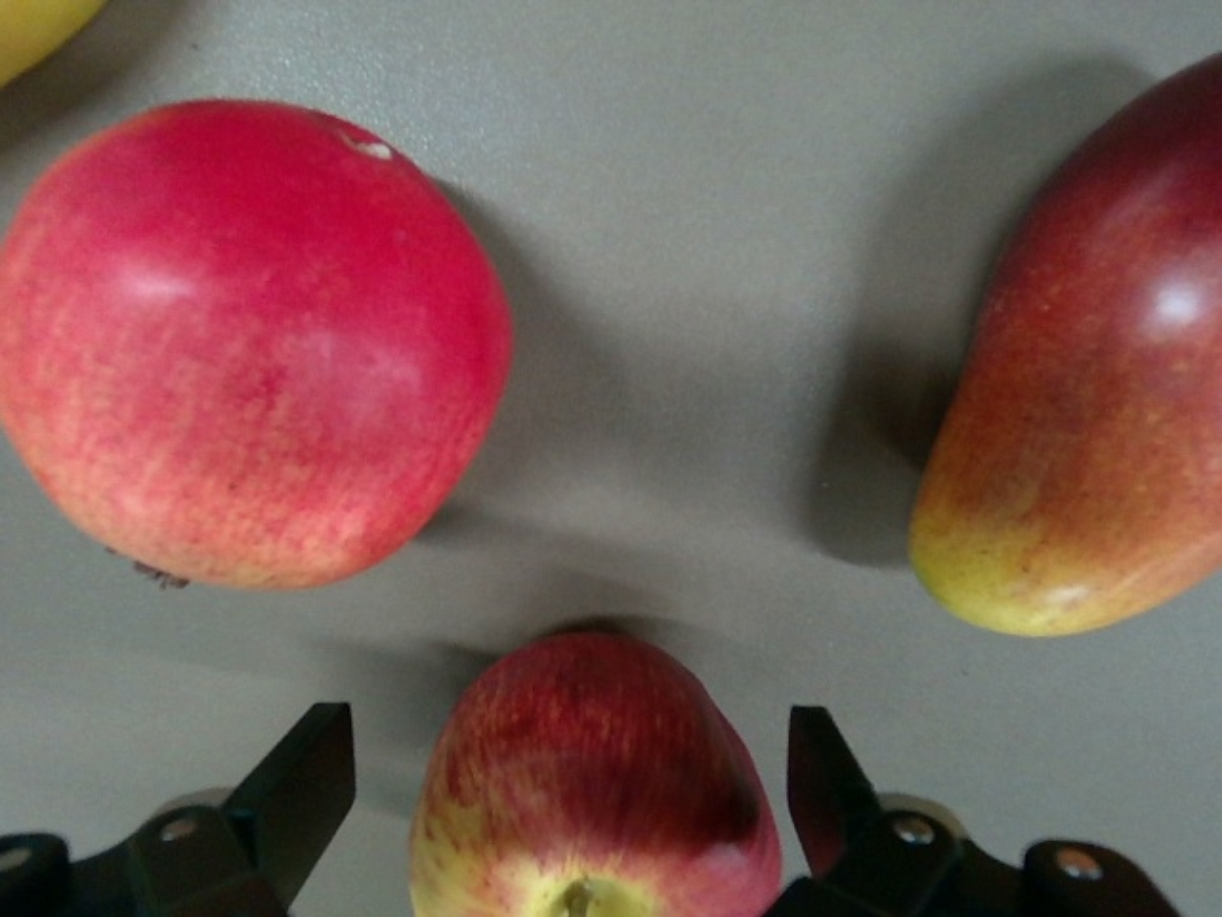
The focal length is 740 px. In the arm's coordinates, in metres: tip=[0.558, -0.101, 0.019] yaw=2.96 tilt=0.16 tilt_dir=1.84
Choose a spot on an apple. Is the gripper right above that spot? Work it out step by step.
Apple: at (594, 784)
Where the gripper would land: (570, 746)
Gap right in the picture: about 0.004 m
Gap up in the picture: about 0.015 m (measured parallel to the ground, though from here the point appears below the landing spot)
Picture right, in the arm's axes = (cos(yaw), sin(yaw)) = (cos(2.96), sin(2.96)) = (-0.984, 0.181)
Picture up, in the arm's axes = (-sin(yaw), cos(yaw)) = (-0.181, -0.984)
Move = gap right * picture right + gap up * picture up = 0.004 * (-0.984, 0.181) + 0.015 * (-0.181, -0.984) = (-0.007, -0.014) m
Target = tip + move = (0.558, -0.101) + (-0.007, -0.014) = (0.551, -0.115) m
Distance to move = sqrt((-0.007)^2 + (-0.014)^2) = 0.016 m
Lined up (within 0.02 m)? 0.016 < 0.02, so yes
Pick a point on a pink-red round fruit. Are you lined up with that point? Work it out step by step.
Pink-red round fruit: at (251, 344)
Where the gripper would land: (570, 746)
Gap right in the picture: about -0.037 m
Gap up in the picture: about 0.093 m
Picture right, in the arm's axes = (cos(yaw), sin(yaw)) = (cos(2.96), sin(2.96)) = (-0.984, 0.181)
Picture up, in the arm's axes = (-sin(yaw), cos(yaw)) = (-0.181, -0.984)
Move = gap right * picture right + gap up * picture up = -0.037 * (-0.984, 0.181) + 0.093 * (-0.181, -0.984) = (0.020, -0.098) m
Target = tip + move = (0.558, -0.101) + (0.020, -0.098) = (0.578, -0.199) m
Distance to move = sqrt(0.020^2 + (-0.098)^2) = 0.100 m
Lined up (within 0.02 m)? 0.100 >= 0.02, so no
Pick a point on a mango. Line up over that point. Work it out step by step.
Mango: at (1089, 383)
Where the gripper would land: (570, 746)
Gap right in the picture: about 0.092 m
Gap up in the picture: about 0.081 m
Picture right, in the arm's axes = (cos(yaw), sin(yaw)) = (cos(2.96), sin(2.96)) = (-0.984, 0.181)
Picture up, in the arm's axes = (-sin(yaw), cos(yaw)) = (-0.181, -0.984)
Move = gap right * picture right + gap up * picture up = 0.092 * (-0.984, 0.181) + 0.081 * (-0.181, -0.984) = (-0.105, -0.063) m
Target = tip + move = (0.558, -0.101) + (-0.105, -0.063) = (0.453, -0.164) m
Distance to move = sqrt((-0.105)^2 + (-0.063)^2) = 0.122 m
Lined up to begin with (within 0.02 m)? 0.122 >= 0.02, so no
